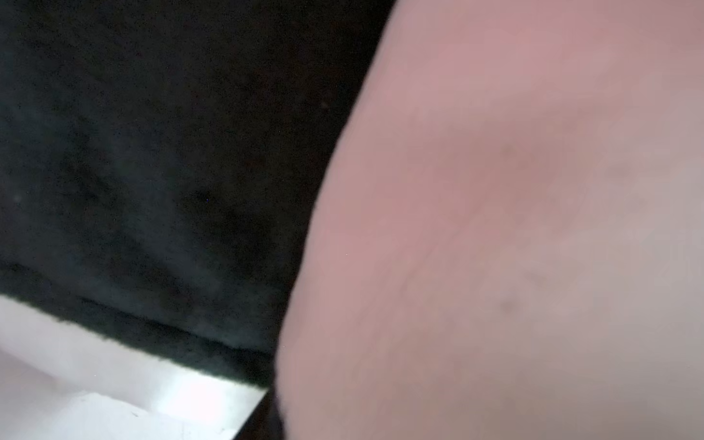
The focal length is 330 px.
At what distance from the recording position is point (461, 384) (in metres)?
0.08

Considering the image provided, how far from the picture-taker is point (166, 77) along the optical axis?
0.08 meters

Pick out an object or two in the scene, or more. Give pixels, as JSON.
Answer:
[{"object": "plush", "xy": [128, 136]}]

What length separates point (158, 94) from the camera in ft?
0.27

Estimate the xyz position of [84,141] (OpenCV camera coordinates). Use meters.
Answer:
(-0.067, -0.018, 0.088)

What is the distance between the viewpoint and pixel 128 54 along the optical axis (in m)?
0.08

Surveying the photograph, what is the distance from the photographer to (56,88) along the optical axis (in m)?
0.08

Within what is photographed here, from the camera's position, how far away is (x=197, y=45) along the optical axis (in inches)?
3.09

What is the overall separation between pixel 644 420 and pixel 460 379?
55mm

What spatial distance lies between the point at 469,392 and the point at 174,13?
0.11 meters

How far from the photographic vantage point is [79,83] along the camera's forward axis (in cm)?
8.4

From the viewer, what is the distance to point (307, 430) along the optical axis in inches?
3.26

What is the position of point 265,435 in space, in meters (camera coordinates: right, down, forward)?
(-0.020, 0.046, 0.076)
